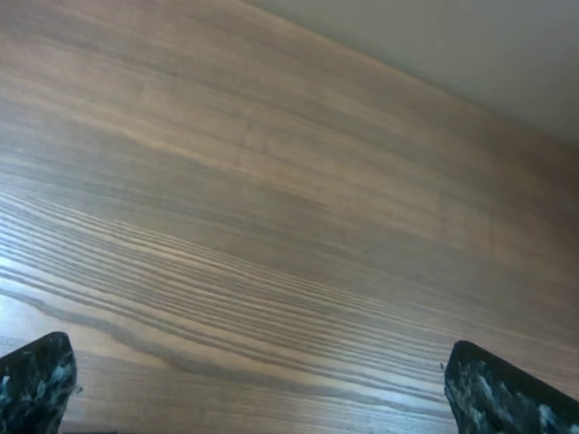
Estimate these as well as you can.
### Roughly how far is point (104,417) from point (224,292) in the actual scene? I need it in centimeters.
18.1 centimeters.

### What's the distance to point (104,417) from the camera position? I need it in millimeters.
373 millimeters.

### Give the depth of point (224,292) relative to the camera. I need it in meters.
0.476 meters.

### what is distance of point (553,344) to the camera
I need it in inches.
26.2 inches.

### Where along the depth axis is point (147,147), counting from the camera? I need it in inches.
20.4 inches.

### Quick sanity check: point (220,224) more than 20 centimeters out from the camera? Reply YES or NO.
YES.

